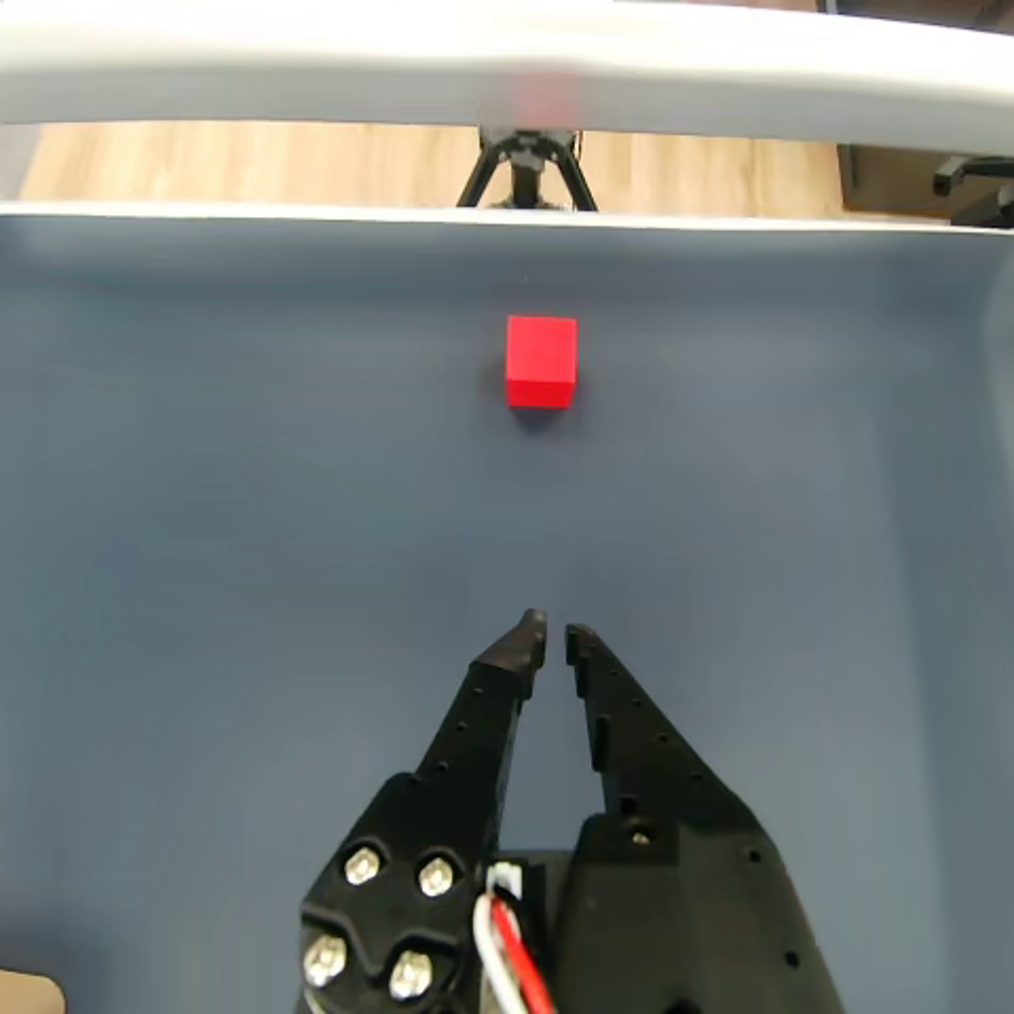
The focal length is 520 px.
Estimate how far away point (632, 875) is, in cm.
7.4
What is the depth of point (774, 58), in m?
0.194
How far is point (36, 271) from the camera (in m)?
0.243
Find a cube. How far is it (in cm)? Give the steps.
Pixel: (539, 360)
Edges: (541, 315), (541, 408)
Apparent size = 408 - 315 = 93 px
Physical size ≈ 4.0 cm
Depth = focal length · physical size / apparent size = 520 · 4.0 / 93 = 22.4 cm
